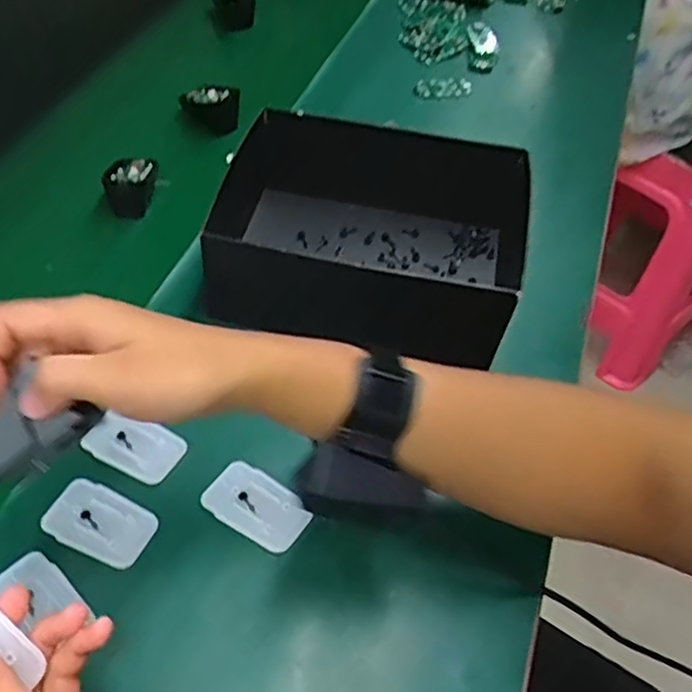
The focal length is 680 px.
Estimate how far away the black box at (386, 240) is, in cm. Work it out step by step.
Endpoints: (205, 221), (523, 273)
True size ≈ 26.0 cm
Size in the image = √((523 − 205)² + (273 − 221)²) = 322 px
Depth = focal length × true size ÷ size in the image = 680 × 26.0 ÷ 322 = 54.9 cm
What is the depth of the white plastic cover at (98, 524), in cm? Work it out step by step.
Endpoints: (56, 499), (144, 549)
True size ≈ 6.6 cm
Size in the image = √((144 − 56)² + (549 − 499)²) = 101 px
Depth = focal length × true size ÷ size in the image = 680 × 6.6 ÷ 101 = 44.4 cm
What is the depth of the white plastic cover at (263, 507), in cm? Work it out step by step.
Endpoints: (214, 480), (298, 538)
True size ≈ 6.8 cm
Size in the image = √((298 − 214)² + (538 − 480)²) = 102 px
Depth = focal length × true size ÷ size in the image = 680 × 6.8 ÷ 102 = 45.3 cm
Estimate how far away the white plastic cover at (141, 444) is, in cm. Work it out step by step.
Endpoints: (97, 425), (175, 466)
True size ≈ 6.2 cm
Size in the image = √((175 − 97)² + (466 − 425)²) = 88 px
Depth = focal length × true size ÷ size in the image = 680 × 6.2 ÷ 88 = 47.9 cm
